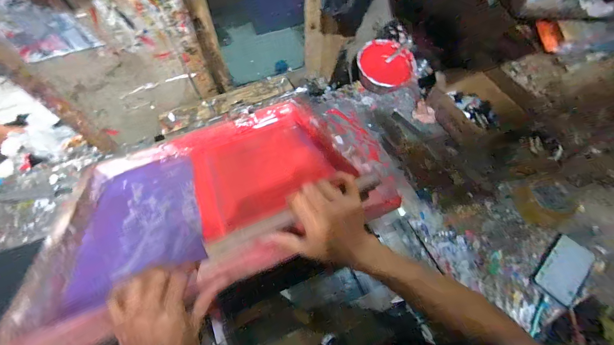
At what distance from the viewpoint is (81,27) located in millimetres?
526

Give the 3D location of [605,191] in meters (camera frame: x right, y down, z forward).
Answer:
(0.666, 0.042, 0.581)

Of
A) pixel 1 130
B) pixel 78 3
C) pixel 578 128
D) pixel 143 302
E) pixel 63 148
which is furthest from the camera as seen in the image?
pixel 1 130

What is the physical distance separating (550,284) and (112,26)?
3.545 feet

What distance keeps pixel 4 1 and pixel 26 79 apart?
0.18m

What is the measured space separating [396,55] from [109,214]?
0.86 metres

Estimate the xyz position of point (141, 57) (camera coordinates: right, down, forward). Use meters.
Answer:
(-0.403, -0.282, 0.634)

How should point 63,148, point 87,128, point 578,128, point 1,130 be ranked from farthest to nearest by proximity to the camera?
1. point 1,130
2. point 63,148
3. point 87,128
4. point 578,128

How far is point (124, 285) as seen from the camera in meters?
0.30

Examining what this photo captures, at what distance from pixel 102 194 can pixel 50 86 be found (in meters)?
0.29

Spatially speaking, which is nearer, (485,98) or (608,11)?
(608,11)

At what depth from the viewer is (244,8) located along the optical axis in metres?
0.88

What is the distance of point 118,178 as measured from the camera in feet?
2.02

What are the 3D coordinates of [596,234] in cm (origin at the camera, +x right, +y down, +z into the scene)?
(68.1, 14.7, 61.1)

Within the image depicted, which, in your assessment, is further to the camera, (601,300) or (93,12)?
(601,300)

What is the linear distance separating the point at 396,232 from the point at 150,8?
74.3cm

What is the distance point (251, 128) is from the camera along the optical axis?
2.296 ft

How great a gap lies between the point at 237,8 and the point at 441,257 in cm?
96.4

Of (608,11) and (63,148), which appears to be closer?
(608,11)

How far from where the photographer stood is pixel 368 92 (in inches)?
32.65

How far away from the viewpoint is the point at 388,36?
846 millimetres

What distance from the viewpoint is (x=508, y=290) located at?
21.81 inches

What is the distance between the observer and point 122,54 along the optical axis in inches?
23.99
